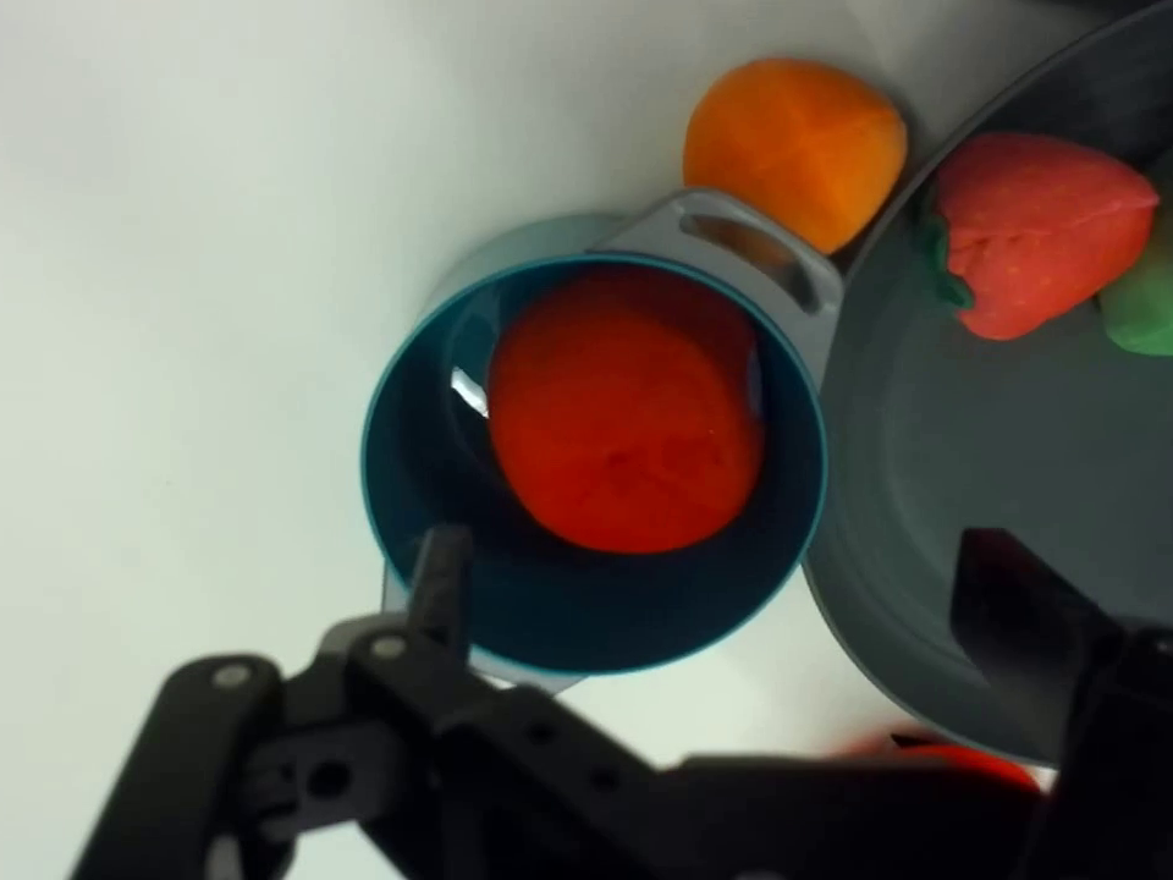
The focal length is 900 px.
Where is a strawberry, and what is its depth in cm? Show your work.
Location: (1045, 226)
Edges: (990, 134), (1082, 301)
Apparent size = sqrt((1082 - 990)^2 + (301 - 134)^2) = 191 px
Actual size ≈ 5.0 cm
Depth = focal length * actual size / apparent size = 900 * 5.0 / 191 = 23.6 cm
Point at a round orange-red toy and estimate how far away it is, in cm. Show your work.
Location: (629, 417)
Edges: (489, 417), (754, 404)
Apparent size = sqrt((754 - 489)^2 + (417 - 404)^2) = 265 px
Actual size ≈ 6.9 cm
Depth = focal length * actual size / apparent size = 900 * 6.9 / 265 = 23.4 cm
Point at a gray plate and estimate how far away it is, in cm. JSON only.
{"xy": [984, 454], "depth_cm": 29.5}
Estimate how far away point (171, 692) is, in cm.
10.6
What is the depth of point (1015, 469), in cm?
29.7
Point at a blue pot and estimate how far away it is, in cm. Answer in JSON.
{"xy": [593, 630], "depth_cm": 24.9}
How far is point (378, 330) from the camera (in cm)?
28.9
